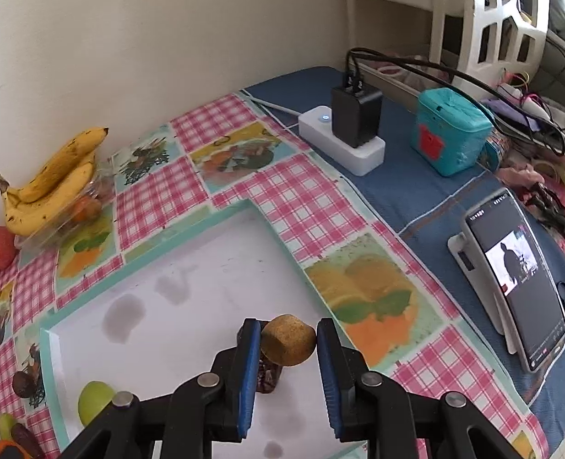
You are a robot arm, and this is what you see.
closest to cam between the point at x=84, y=337 and the point at x=448, y=385?
A. the point at x=84, y=337
B. the point at x=448, y=385
B. the point at x=448, y=385
Distance of the point at x=390, y=197 from the lens?
A. 10.8 inches
B. 17.3 inches
A. 10.8 inches
Give the depth of the point at x=413, y=36 relative to the camera.
A. 56.2 inches
B. 33.8 inches
C. 12.2 inches
D. 20.3 inches
D. 20.3 inches
Of the point at x=209, y=125 and the point at x=274, y=386, which sits deeper in the scene?
A. the point at x=209, y=125
B. the point at x=274, y=386
A. the point at x=209, y=125
Estimate how far from the lens the point at x=54, y=159 is.
A. 21.4 inches
B. 11.3 inches
B. 11.3 inches
